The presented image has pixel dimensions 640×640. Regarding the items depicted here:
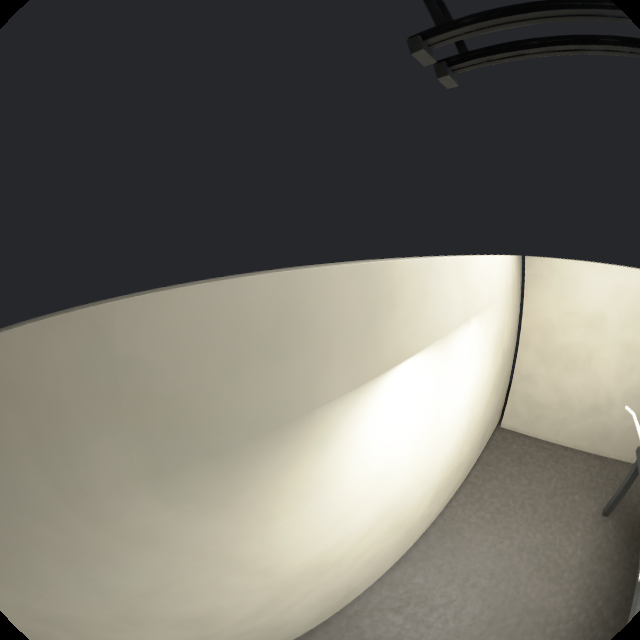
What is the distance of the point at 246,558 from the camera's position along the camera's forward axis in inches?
15.42

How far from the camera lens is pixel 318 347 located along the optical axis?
43.7 centimetres

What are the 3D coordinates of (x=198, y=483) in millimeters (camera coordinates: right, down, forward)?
(-189, 255, 320)

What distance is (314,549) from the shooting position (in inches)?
21.12

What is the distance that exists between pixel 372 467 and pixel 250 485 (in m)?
0.376

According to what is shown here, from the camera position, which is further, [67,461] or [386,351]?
[386,351]

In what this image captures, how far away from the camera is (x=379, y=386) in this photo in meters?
0.572

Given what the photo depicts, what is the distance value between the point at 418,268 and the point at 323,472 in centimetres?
53.0

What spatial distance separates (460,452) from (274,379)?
1493 millimetres

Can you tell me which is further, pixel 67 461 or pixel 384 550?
pixel 384 550

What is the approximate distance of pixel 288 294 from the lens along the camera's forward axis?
0.385 meters

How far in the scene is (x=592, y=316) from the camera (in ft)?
4.534

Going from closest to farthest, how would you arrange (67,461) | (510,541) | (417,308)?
(67,461), (417,308), (510,541)

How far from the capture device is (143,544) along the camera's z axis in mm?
250

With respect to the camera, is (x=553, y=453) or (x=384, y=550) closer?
(x=384, y=550)

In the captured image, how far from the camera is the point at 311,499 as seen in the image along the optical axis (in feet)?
1.603

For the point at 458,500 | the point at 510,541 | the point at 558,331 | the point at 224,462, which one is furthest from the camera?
the point at 558,331

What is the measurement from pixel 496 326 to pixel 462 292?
2.451 feet

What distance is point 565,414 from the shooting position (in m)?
1.647

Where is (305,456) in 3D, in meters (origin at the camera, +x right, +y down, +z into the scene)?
(-0.028, 0.263, 0.456)

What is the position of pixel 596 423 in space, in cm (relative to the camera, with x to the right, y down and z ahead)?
(269.7, 100.9, 134.9)

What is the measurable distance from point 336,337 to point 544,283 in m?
2.397

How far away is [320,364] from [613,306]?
2.625 metres
